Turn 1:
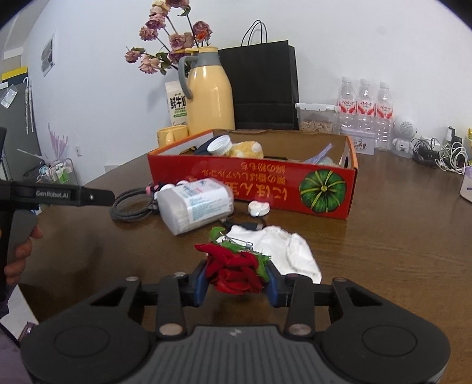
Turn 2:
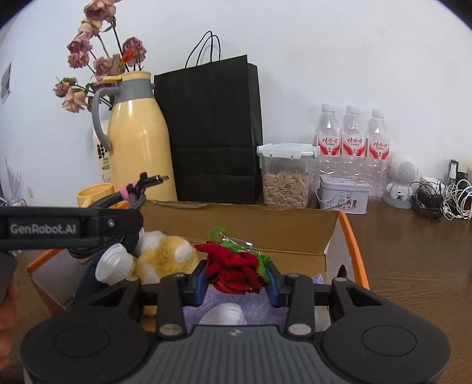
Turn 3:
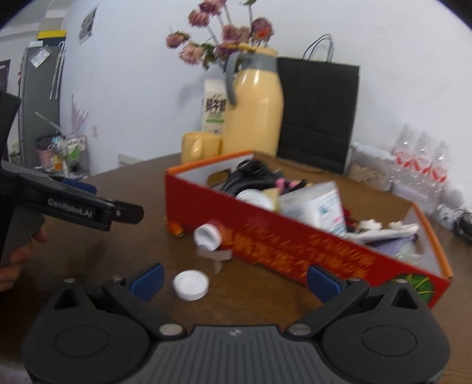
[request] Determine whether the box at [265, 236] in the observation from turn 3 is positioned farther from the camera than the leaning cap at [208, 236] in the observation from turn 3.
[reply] Nope.
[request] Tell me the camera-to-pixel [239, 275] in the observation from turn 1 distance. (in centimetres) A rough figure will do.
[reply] Approximately 12 centimetres.
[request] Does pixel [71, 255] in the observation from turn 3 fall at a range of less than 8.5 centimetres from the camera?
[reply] Nope.
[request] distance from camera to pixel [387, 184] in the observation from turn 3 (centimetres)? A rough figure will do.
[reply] Approximately 46 centimetres.
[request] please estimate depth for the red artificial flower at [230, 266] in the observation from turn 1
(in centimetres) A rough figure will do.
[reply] Approximately 12 centimetres.
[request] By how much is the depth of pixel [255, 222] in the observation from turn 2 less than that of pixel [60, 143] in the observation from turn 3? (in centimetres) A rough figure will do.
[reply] 95 centimetres.
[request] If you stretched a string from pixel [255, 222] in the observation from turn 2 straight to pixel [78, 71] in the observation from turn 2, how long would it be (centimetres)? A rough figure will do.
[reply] Approximately 97 centimetres.
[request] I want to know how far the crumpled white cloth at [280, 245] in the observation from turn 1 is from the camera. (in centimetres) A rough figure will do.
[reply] Approximately 22 centimetres.
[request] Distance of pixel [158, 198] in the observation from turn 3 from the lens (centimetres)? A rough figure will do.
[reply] Approximately 35 centimetres.
